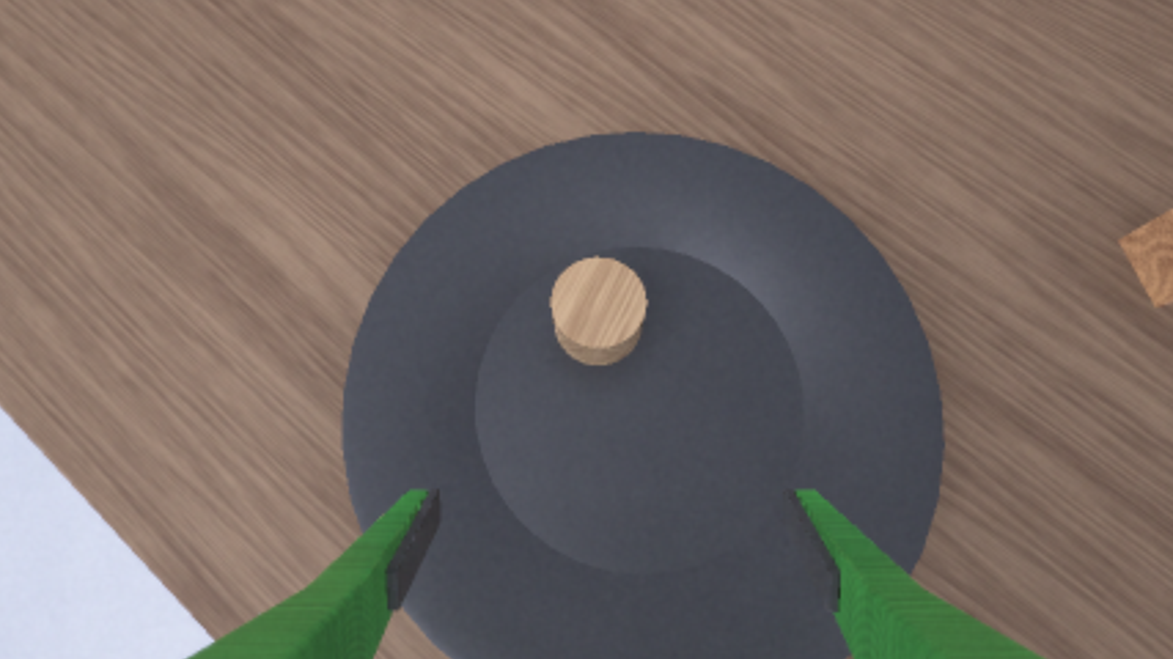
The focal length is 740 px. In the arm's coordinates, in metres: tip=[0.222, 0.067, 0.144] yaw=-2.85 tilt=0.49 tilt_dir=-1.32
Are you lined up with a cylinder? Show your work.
Cylinder: pixel (597, 311)
Where the gripper would land: (605, 518)
Gap right in the image ~ -0.002 m
Gap up in the image ~ 0.069 m
Image right, in the arm's axes = (cos(yaw), sin(yaw)) = (cos(-2.85), sin(-2.85)) = (-0.958, -0.287)
Image up, in the arm's axes = (-sin(yaw), cos(yaw)) = (0.287, -0.958)
Move = gap right * image right + gap up * image up = -0.002 * (-0.958, -0.287) + 0.069 * (0.287, -0.958) = (0.022, -0.066) m
New position = tip + move = (0.222, 0.067) + (0.022, -0.066) = (0.244, 0.001) m
Length of the move = sqrt(0.022**2 + (-0.066)**2) = 0.070 m
Lined up (within 0.02 m)? 0.070 >= 0.02, so no
